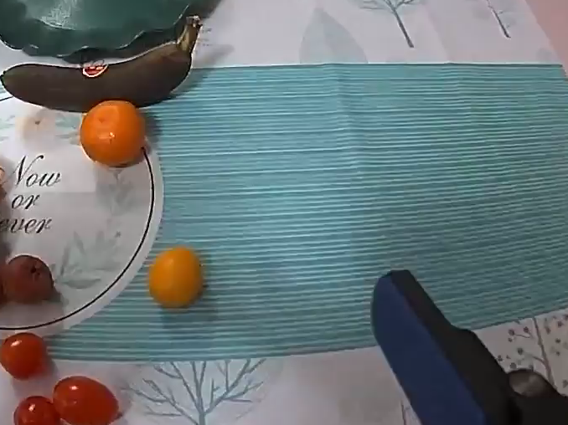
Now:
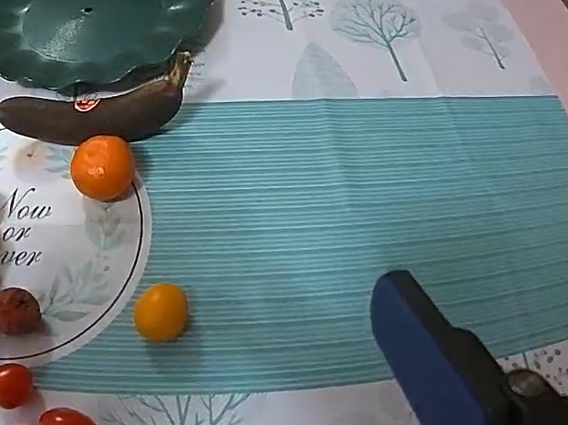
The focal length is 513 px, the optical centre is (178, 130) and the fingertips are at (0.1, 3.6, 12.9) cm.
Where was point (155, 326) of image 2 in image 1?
[169, 291]
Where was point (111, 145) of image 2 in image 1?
[121, 111]
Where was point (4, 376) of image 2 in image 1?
[16, 347]
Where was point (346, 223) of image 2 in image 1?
[358, 186]
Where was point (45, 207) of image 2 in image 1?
[54, 174]
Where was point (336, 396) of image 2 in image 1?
[352, 360]
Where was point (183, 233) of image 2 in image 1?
[195, 197]
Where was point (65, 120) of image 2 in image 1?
[73, 86]
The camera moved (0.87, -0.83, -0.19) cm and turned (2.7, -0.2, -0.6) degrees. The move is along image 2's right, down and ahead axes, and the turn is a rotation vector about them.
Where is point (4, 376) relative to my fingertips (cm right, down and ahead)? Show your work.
In image 1: (16, 347)
Lens distortion: too large to triangulate
Estimated depth: about 26.4 cm
Right of the camera: about -10.2 cm
Down from the camera: about 14.5 cm
Offset = (right, down, depth) - fingertips = (-10.2, 14.5, 26.4) - (0.1, 3.6, 12.9) = (-10.3, 10.9, 13.5) cm
Between the fingers? no
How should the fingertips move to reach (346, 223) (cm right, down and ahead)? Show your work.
In image 1: (358, 186)
Lens distortion: too large to triangulate
Estimated depth: about 33.9 cm
Right of the camera: about 11.7 cm
Down from the camera: about 6.5 cm
Offset = (right, down, depth) - fingertips = (11.7, 6.5, 33.9) - (0.1, 3.6, 12.9) = (11.6, 2.9, 21.0) cm
Between the fingers? no
